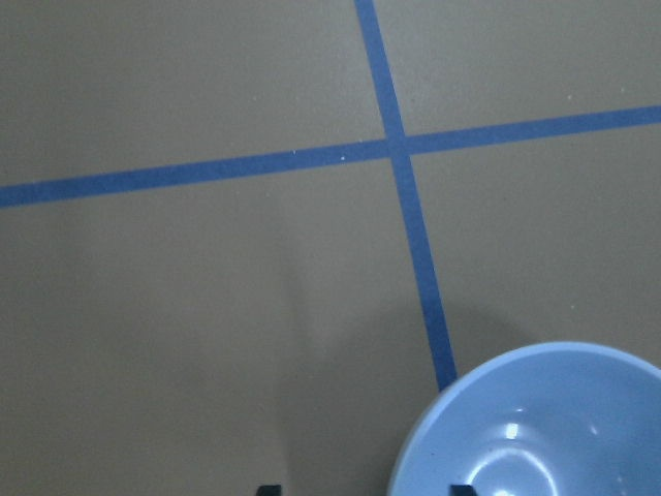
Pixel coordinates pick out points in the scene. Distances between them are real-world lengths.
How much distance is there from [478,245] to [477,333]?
0.141 ft

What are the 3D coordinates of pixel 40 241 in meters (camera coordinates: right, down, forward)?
(-0.130, -0.004, 0.215)

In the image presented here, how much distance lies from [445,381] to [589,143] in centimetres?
14.9

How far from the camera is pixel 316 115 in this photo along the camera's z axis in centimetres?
24.2

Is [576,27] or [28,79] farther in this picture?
[576,27]

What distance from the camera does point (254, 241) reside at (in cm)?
22.5

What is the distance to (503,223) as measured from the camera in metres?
0.241

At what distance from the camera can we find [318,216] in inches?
9.11

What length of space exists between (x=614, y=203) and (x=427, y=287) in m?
0.112

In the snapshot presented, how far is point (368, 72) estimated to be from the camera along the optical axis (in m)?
0.250

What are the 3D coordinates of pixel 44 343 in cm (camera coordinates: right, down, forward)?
(-12.3, 4.0, 20.6)

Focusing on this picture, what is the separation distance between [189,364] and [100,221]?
0.077 m

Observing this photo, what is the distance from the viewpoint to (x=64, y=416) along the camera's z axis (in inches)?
7.91

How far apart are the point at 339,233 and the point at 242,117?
0.075m

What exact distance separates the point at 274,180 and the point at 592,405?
17.2cm

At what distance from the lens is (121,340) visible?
0.687ft

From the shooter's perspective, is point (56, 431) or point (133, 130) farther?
point (133, 130)

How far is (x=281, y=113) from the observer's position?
0.240 meters

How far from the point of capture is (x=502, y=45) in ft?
0.859

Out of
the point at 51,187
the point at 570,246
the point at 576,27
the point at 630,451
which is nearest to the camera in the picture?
the point at 630,451

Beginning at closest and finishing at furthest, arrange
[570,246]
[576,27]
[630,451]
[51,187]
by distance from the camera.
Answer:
[630,451] < [51,187] < [570,246] < [576,27]

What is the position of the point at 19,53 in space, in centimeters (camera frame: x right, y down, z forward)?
(-15.2, -9.6, 23.2)
